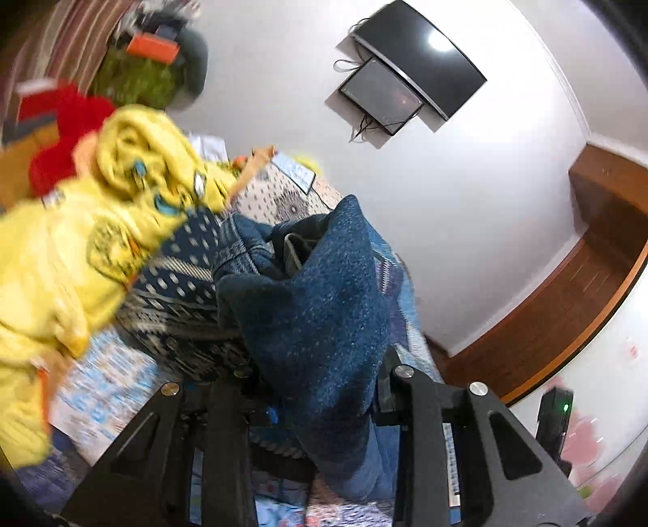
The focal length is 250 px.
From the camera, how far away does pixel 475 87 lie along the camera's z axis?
0.980 meters

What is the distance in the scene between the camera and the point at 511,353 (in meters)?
1.542

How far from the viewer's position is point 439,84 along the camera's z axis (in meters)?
1.008

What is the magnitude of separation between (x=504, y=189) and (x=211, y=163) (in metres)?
1.756

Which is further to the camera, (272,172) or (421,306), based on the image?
(421,306)

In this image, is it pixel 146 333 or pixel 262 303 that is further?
pixel 146 333

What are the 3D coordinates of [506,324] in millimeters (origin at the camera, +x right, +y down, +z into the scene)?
(1641, 566, 1764)

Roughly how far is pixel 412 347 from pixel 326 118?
3.945 ft

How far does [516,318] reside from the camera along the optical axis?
5.578ft

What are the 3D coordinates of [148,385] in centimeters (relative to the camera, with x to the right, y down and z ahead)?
(-18.4, 12.9, 18.7)

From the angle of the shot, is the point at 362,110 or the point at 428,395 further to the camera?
the point at 362,110

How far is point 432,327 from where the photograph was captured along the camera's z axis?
2.016 m

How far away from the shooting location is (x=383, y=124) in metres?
1.157

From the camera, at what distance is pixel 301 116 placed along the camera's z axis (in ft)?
3.985

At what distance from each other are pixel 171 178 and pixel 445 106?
139.3cm

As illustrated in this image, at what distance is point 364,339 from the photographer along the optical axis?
0.079 m

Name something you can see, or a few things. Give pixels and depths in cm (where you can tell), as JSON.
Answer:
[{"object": "wall screen", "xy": [417, 73], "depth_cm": 98.9}, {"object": "wooden ledge", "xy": [567, 284]}, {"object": "dark patterned cloth", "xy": [182, 284], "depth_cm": 26.1}]

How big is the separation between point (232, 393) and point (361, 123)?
1.431 meters
